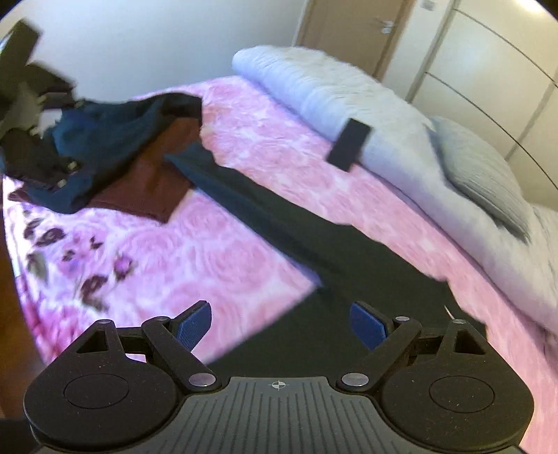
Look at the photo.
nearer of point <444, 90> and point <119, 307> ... Point <119, 307>.
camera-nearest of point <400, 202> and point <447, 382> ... Point <447, 382>.
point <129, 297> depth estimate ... 332 mm.
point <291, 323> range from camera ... 369 mm.
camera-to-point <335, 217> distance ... 536 mm.
